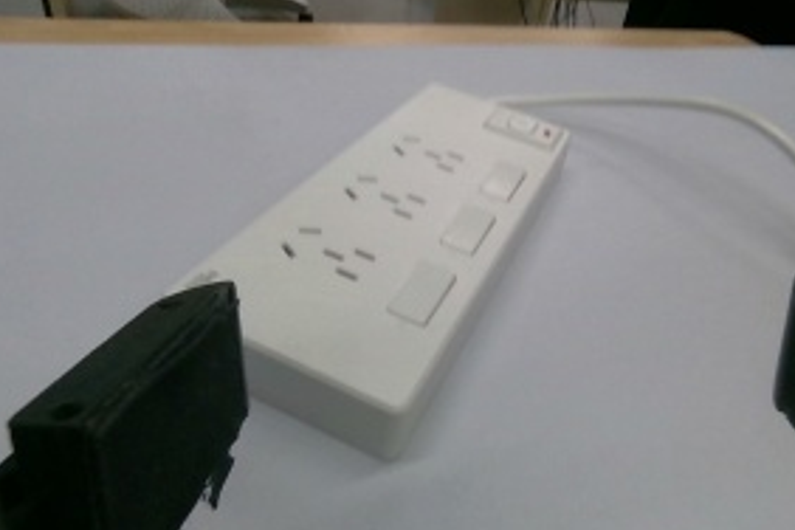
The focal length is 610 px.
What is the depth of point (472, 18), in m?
1.811
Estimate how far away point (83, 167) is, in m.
0.270
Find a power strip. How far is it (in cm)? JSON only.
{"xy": [365, 263], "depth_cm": 21.8}
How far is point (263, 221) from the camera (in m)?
0.226
